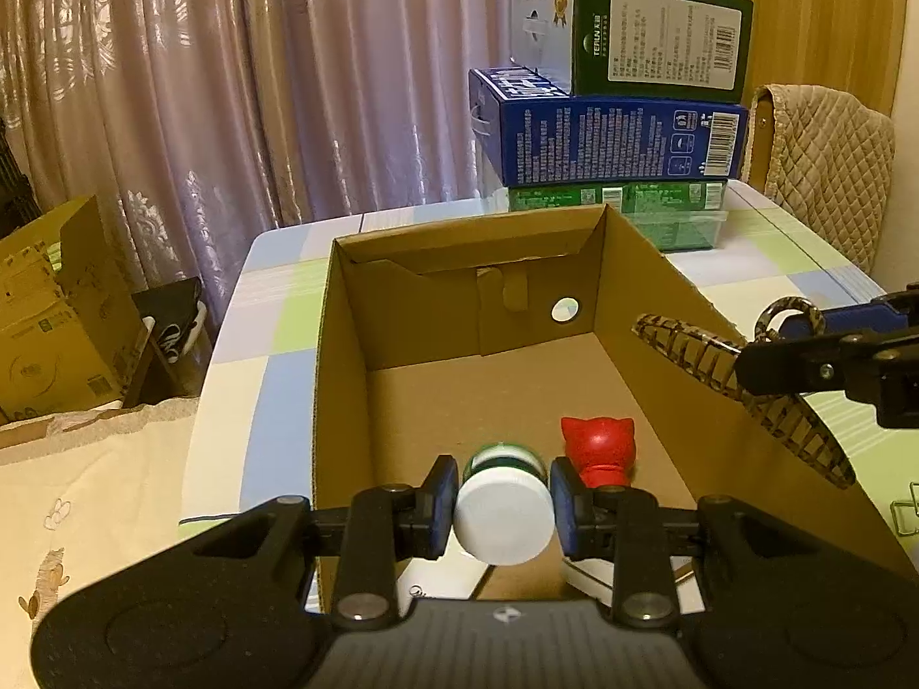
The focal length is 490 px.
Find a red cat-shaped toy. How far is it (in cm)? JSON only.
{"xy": [600, 450], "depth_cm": 30.0}
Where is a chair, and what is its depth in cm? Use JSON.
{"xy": [824, 164], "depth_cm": 70.0}
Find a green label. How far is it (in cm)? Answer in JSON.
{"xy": [503, 525], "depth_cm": 13.0}
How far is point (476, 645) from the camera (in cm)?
5.3
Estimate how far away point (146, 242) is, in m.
1.27
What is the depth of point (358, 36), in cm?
113.0
